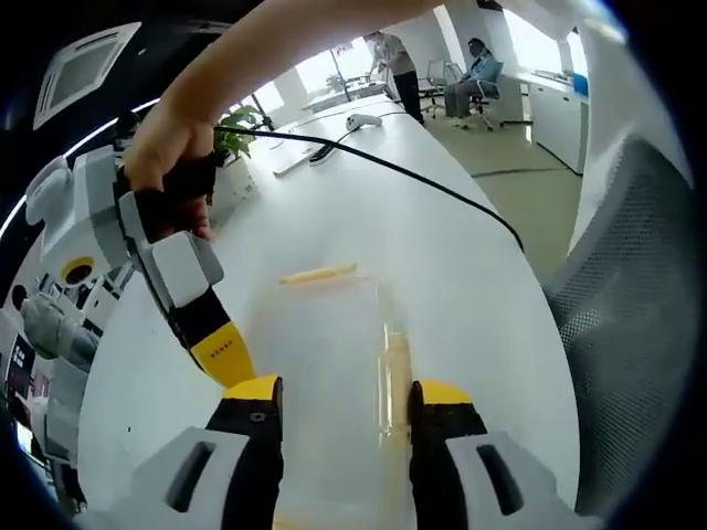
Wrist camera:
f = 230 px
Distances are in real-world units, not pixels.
* **est. distance the spot at pixel [371, 321] to the spot at pixel [305, 359]:** 73 millimeters.
* **est. distance the spot at pixel [482, 127] to the spot at pixel [277, 155]:** 2645 millimeters.
* **est. distance the spot at pixel [277, 263] to the spot at pixel [243, 303]:** 74 millimeters.
* **depth of the spot at pixel [465, 243]:** 235 millimeters.
* **range offset the spot at pixel [482, 127] behind the spot at pixel [371, 321]:** 1872 millimeters.
* **the spot at pixel [243, 303]/the spot at pixel [277, 155] farther from lens:** The spot at pixel [277, 155].
* **the spot at pixel [305, 359] depth estimate:** 209 millimeters.
* **depth to the spot at pixel [277, 263]:** 320 millimeters.
